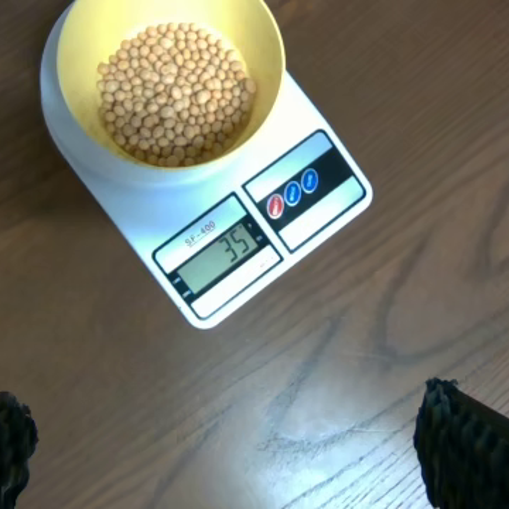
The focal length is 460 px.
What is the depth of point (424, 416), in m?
0.092
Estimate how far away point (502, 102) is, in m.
0.341
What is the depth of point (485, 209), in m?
0.331
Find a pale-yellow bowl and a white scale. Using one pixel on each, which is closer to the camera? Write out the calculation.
Pale-yellow bowl: pixel (103, 21), depth ≈ 25.9 cm
White scale: pixel (219, 228), depth ≈ 29.6 cm
Depths: 25.9 < 29.6
Answer: pale-yellow bowl
